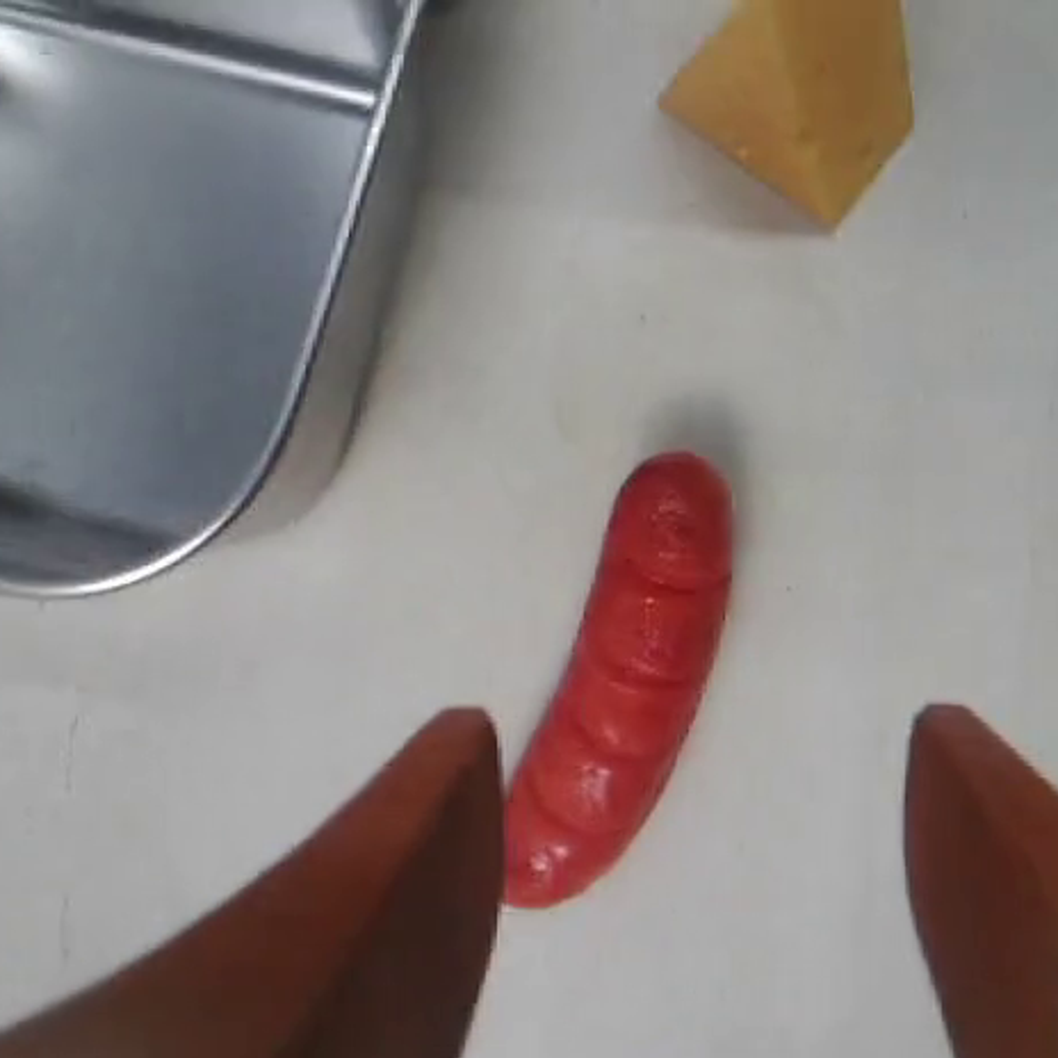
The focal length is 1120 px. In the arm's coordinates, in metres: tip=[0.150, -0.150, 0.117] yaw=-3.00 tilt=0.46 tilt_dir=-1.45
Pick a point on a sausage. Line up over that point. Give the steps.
Sausage: pixel (596, 764)
Spot straight below the gripper: (695, 710)
Offset right in the picture ~ -0.020 m
Offset up in the picture ~ -0.009 m
Picture right, in the arm's axes = (cos(yaw), sin(yaw)) = (cos(-3.00), sin(-3.00)) = (-0.990, -0.141)
Picture up, in the arm's axes = (-sin(yaw), cos(yaw)) = (0.141, -0.990)
Move = offset right * picture right + offset up * picture up = -0.020 * (-0.990, -0.141) + (-0.009) * (0.141, -0.990) = (0.019, 0.012) m
Goal = tip + move = (0.150, -0.150) + (0.019, 0.012) = (0.169, -0.138) m
Length of the move = sqrt(0.019**2 + 0.012**2) = 0.022 m
Lined up to begin with (within 0.02 m)? 0.022 >= 0.02, so no
